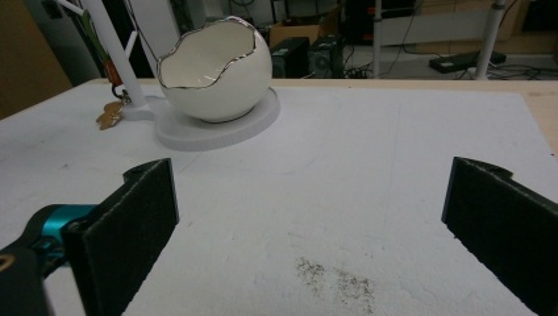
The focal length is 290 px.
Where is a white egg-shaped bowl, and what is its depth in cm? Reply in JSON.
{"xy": [217, 52], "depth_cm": 37.7}
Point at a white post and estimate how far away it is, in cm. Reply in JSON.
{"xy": [105, 29], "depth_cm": 37.2}
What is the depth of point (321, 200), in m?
0.235
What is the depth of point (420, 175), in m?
0.241
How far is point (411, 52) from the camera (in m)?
2.256
